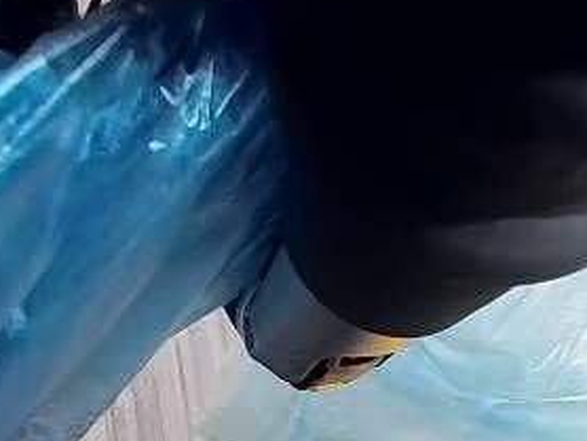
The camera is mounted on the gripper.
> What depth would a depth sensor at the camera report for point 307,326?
Around 3.5 inches
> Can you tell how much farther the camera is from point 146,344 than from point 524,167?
Around 1.2 inches
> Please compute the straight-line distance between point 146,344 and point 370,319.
Around 1.3 inches
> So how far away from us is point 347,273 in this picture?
Around 3.2 inches
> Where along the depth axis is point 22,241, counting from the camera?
Around 2.9 inches
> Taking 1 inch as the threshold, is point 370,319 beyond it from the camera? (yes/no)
Yes
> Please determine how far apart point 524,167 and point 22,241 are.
Around 2.2 inches
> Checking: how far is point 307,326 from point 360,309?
Around 0.4 inches
